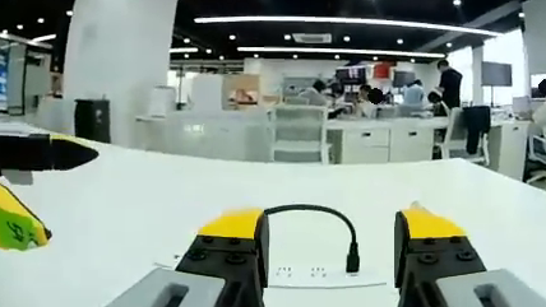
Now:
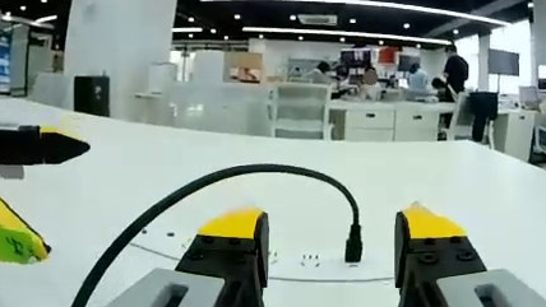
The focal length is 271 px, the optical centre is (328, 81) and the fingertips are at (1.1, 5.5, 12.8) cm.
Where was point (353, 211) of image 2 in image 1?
[351, 232]
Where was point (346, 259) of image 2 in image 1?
[347, 269]
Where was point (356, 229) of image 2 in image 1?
[354, 246]
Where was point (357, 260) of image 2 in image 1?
[356, 270]
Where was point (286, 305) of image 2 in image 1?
out of view
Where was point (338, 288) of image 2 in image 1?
[338, 294]
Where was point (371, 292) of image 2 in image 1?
[371, 296]
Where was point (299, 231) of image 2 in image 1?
[302, 246]
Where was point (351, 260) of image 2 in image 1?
[351, 270]
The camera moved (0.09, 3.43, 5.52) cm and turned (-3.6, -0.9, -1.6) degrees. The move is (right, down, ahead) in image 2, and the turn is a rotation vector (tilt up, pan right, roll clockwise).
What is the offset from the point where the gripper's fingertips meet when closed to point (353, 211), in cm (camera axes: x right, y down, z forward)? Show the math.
Match in image 1: (351, 232)
Lens distortion: too large to triangulate
Depth by eye ≈ 22.3 cm
Right of the camera ≈ 2.2 cm
Down from the camera ≈ 11.8 cm
Offset = (right, down, depth) - fingertips = (2.2, 11.8, 22.3) - (1.1, 5.5, 12.8) = (1.1, 6.3, 9.5) cm
Between the fingers? no
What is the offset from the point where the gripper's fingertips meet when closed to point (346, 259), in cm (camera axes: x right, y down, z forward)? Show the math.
Match in image 1: (347, 269)
Lens distortion: too large to triangulate
Depth by eye ≈ 22.5 cm
Right of the camera ≈ 1.7 cm
Down from the camera ≈ 17.6 cm
Offset = (right, down, depth) - fingertips = (1.7, 17.6, 22.5) - (1.1, 5.5, 12.8) = (0.6, 12.1, 9.7) cm
Between the fingers? no
